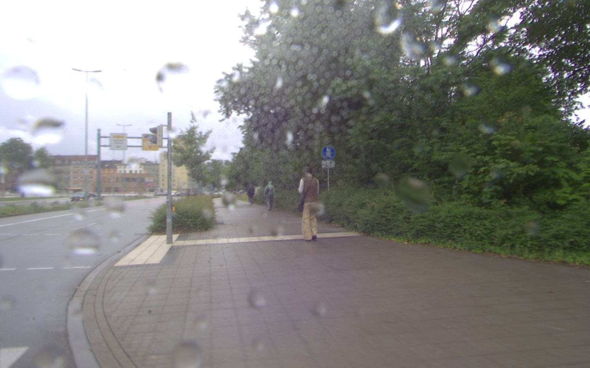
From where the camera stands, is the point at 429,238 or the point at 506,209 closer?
the point at 506,209

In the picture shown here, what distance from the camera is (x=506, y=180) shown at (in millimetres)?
8578

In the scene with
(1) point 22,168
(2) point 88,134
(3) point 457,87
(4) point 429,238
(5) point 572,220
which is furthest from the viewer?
(1) point 22,168

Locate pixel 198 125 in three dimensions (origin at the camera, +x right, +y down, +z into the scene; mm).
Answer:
(-5806, -3356, 23757)

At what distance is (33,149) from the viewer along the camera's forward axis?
72145mm

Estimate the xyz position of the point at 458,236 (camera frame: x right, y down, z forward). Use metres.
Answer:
(3.38, 1.05, 8.59)

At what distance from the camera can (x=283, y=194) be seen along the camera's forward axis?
25.7m

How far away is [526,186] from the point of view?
10.5 meters

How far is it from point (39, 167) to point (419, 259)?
278 feet

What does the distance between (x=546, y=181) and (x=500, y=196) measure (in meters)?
0.86

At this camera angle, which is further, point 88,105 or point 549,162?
point 88,105

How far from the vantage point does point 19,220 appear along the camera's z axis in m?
17.4

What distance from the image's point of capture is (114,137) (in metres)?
41.8

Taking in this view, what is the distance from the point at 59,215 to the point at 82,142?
2176cm

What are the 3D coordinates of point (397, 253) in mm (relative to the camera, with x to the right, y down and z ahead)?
(2134, 1406, 8580)

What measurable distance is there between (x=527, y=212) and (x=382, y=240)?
11.3 feet

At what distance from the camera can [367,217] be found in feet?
37.7

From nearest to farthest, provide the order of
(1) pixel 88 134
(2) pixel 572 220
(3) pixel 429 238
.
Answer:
(2) pixel 572 220
(3) pixel 429 238
(1) pixel 88 134

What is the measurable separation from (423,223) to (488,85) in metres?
3.54

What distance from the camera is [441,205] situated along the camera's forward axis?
10223mm

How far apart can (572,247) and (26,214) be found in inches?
951

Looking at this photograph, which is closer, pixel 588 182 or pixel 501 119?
pixel 588 182

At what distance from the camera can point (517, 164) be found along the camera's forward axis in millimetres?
8577
